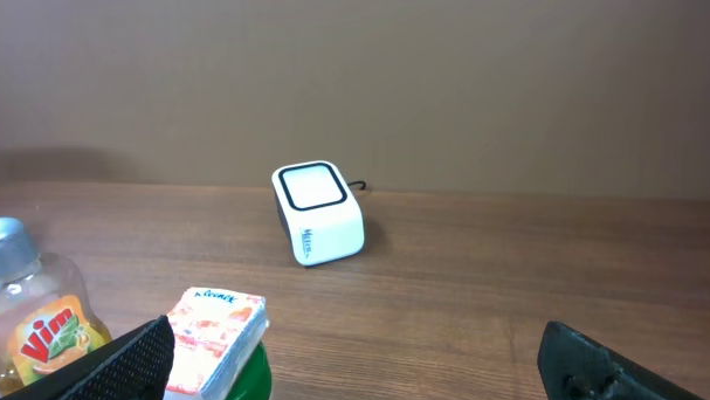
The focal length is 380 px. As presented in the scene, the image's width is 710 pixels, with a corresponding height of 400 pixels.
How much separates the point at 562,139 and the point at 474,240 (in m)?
0.217

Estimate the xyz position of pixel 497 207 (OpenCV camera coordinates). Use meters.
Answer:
(0.214, 0.011, 0.566)

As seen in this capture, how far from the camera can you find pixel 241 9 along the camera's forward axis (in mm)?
553

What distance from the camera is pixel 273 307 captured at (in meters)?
0.390

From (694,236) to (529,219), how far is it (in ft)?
0.631

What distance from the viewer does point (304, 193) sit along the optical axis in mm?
468

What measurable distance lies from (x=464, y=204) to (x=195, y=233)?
1.310ft

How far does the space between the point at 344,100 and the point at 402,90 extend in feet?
0.298

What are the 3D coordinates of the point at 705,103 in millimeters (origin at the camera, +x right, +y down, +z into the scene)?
(468, -129, 499)

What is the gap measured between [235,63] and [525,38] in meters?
0.424

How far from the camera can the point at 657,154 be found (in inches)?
21.25

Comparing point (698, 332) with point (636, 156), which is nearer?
point (698, 332)

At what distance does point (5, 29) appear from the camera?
636 mm

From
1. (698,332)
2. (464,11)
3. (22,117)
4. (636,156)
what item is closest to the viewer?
(698,332)

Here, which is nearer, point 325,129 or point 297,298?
point 297,298

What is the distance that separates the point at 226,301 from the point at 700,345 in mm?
389

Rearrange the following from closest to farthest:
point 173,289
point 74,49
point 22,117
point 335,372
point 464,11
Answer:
point 335,372
point 173,289
point 464,11
point 74,49
point 22,117

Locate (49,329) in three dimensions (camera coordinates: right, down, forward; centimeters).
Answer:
(-19.1, 8.1, 23.6)

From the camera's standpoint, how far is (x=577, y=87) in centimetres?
51.9

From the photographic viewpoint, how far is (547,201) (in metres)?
0.578

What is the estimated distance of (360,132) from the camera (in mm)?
605

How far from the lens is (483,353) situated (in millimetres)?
323
